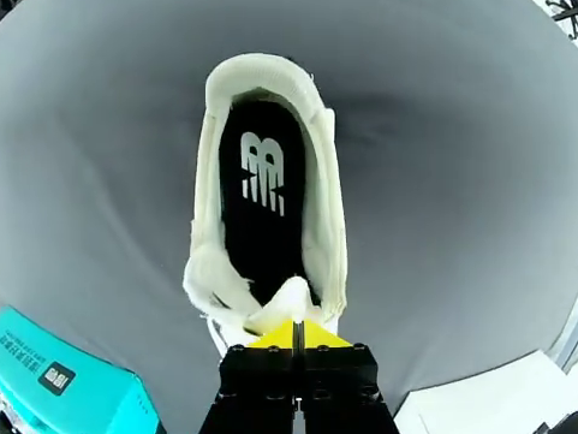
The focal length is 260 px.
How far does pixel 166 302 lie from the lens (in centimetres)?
23.5

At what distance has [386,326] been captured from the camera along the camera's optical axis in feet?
0.80

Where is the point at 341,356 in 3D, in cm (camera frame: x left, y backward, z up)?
(-1.8, -7.7, -4.8)

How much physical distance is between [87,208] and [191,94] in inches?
6.54

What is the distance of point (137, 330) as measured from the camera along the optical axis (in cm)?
24.5

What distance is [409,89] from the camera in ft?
0.63

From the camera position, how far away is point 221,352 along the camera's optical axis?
0.800 feet

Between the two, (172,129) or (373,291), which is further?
(373,291)

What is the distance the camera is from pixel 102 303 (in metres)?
0.24

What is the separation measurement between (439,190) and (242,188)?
0.18 meters

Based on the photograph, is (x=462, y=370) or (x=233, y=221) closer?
(x=233, y=221)

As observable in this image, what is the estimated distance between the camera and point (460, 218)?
0.22m

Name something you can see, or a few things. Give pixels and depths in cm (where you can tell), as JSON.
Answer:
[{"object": "white tongue", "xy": [289, 299], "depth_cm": 12.5}, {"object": "black insole", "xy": [262, 200], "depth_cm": 17.6}, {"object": "teal shoebox", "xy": [63, 393]}]

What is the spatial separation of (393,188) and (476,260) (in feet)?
0.47

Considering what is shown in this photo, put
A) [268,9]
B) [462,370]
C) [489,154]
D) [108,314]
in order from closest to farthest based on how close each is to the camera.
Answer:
[268,9] < [489,154] < [108,314] < [462,370]

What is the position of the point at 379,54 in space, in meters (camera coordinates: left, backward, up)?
(-0.079, -0.184, 0.147)

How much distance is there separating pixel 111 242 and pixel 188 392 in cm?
22.6

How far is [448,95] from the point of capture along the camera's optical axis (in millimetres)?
191
